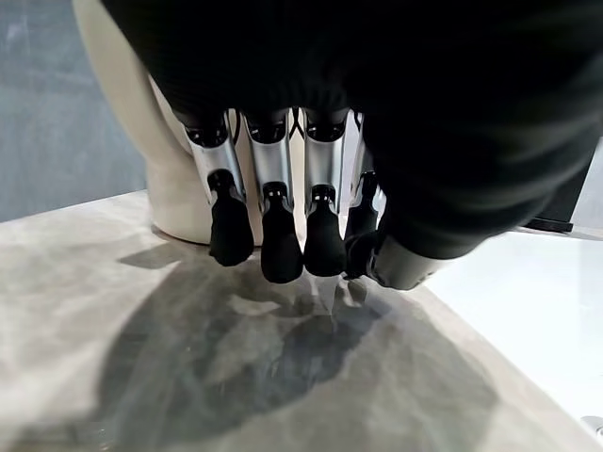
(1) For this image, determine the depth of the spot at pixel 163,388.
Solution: 84 mm
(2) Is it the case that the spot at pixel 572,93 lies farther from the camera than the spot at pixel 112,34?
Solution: no
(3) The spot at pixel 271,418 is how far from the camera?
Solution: 79 mm
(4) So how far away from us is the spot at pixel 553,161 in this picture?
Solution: 51 mm
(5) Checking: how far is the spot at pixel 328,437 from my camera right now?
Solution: 76 mm
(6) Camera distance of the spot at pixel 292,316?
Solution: 109 mm
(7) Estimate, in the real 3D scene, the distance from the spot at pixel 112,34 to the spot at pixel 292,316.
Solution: 120 mm
